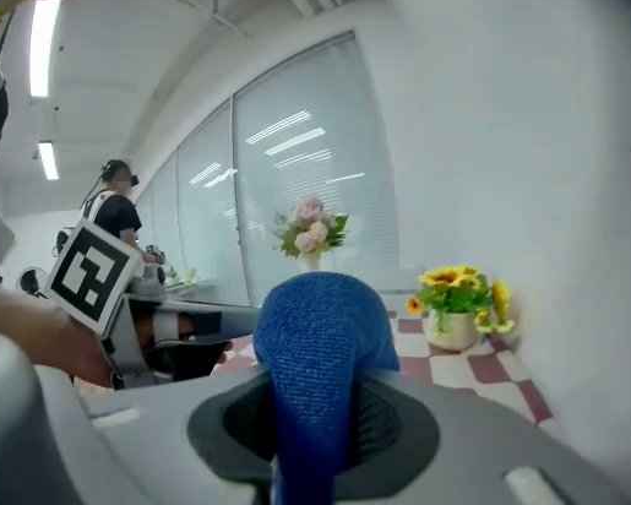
* **sensor-to-bunched blue terry cloth at (319, 318) distance:** 8.2 centimeters
* **farther of the spot at pixel (352, 161) and the spot at pixel (188, 342):** the spot at pixel (352, 161)
* **excess range of the spot at pixel (195, 115) relative to the spot at pixel (268, 216):** 25.6 centimeters
* **measured depth of the spot at pixel (422, 360):** 27.6 centimeters
* **the spot at pixel (270, 380) distance from viewpoint:** 7.2 centimeters
* **the spot at pixel (438, 307) range from camera:** 30.1 centimeters
* **spatial distance the spot at pixel (438, 307) to the bunched blue terry cloth at (319, 318):** 32.5 centimeters
* **real distance the spot at pixel (188, 342) to the spot at pixel (270, 380):** 9.8 centimeters
